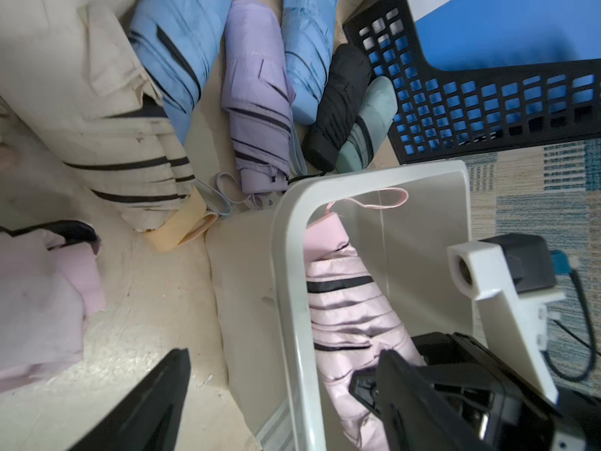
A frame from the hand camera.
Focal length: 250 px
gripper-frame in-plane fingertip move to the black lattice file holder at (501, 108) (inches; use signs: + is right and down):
11.7, -2.3
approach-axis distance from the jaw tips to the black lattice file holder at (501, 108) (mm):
310
